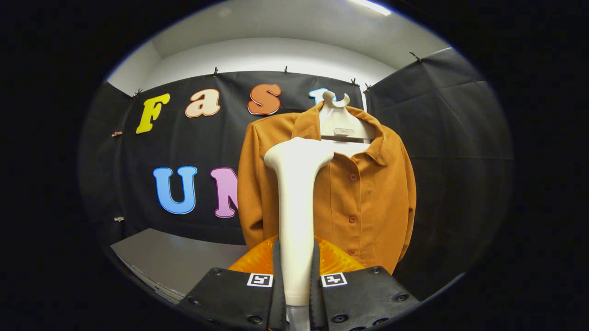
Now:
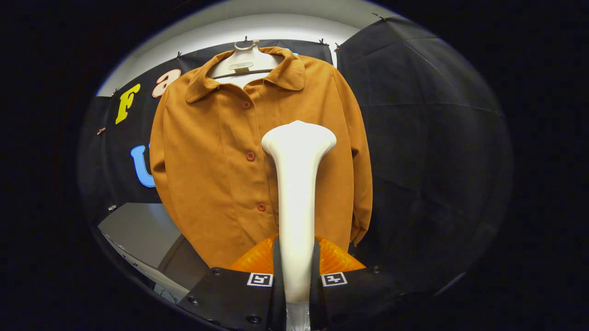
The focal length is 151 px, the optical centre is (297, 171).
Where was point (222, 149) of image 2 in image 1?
[334, 212]
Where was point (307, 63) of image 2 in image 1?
[388, 137]
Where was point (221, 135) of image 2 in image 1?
[335, 201]
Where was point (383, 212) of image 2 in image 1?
hidden
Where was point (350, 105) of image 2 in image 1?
[410, 175]
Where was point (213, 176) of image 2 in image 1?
[324, 234]
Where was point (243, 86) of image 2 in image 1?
[348, 156]
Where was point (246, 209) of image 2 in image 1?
hidden
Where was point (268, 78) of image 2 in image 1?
[369, 153]
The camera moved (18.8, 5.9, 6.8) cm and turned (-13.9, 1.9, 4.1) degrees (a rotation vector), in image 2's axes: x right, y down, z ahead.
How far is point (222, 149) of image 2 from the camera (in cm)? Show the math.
Same point in image 1: (334, 212)
Lens distortion: too large to triangulate
Depth ≈ 22.1 cm
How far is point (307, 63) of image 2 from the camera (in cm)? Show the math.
Same point in image 1: (388, 137)
Lens distortion: too large to triangulate
Depth ≈ 22.3 cm
